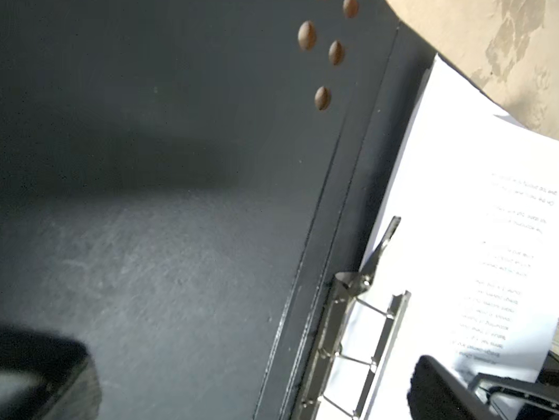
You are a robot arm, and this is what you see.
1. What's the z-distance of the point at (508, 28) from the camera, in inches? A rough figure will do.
Approximately 8 in
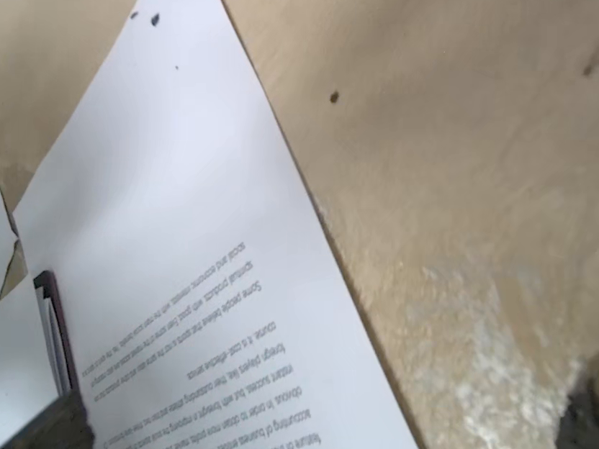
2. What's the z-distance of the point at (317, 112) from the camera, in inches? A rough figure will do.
Approximately 5 in
